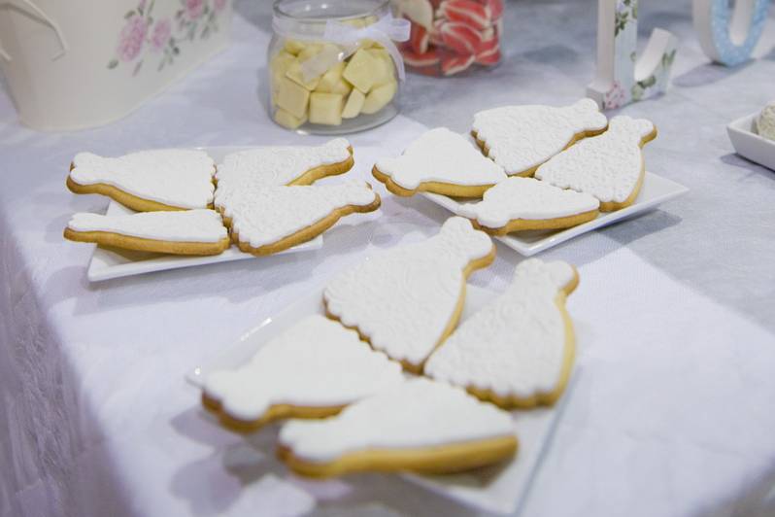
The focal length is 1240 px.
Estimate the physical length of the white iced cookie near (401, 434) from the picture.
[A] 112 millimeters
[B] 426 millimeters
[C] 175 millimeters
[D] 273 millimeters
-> [A]
